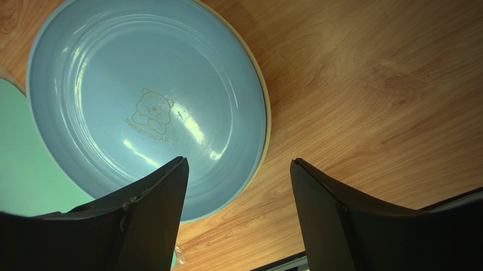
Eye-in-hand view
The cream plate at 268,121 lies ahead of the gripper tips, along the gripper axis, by 41mm.
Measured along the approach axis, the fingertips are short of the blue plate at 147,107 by 73mm.
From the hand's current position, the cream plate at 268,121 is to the right.
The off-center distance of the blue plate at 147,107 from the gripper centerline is 80mm left.
